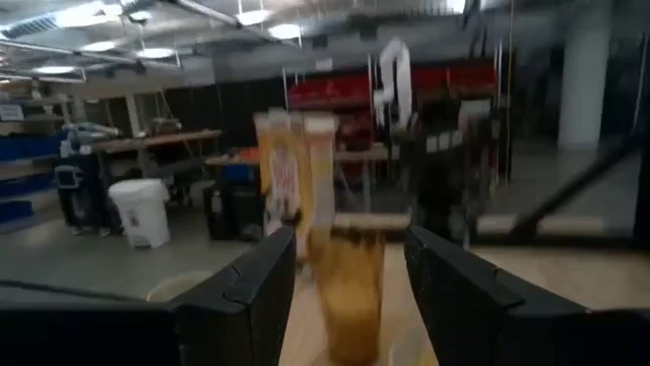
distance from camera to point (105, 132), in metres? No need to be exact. 3.6 m.
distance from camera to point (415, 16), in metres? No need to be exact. 4.6 m.
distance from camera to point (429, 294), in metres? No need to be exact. 0.1 m.
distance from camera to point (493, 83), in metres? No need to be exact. 4.0 m.
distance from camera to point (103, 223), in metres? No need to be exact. 3.5 m.
